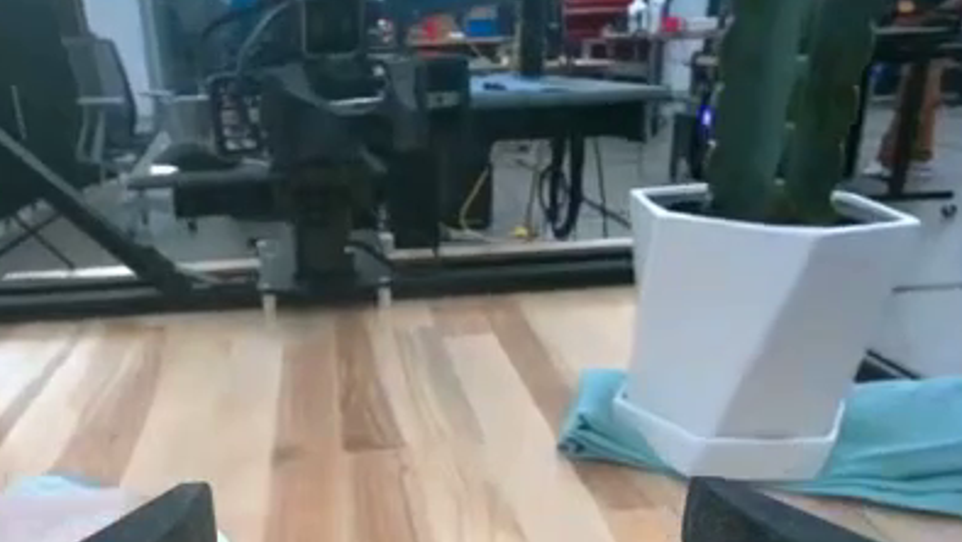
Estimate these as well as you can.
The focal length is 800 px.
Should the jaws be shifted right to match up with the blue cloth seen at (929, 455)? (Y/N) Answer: Y
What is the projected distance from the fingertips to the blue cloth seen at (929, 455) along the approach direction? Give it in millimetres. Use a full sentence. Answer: Measured along the approach axis, the fingertips are short of the blue cloth seen at (929, 455) by 269 mm.
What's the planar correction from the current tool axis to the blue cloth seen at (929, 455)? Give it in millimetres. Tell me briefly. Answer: You'd move 273 mm to the right and 125 mm down.
